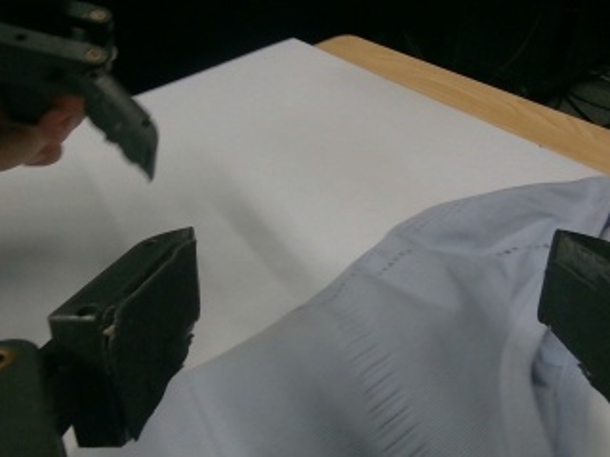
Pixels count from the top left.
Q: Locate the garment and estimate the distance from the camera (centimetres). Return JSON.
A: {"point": [456, 322], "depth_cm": 18.2}
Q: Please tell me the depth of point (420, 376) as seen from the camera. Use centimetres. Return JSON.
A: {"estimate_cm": 16.5}
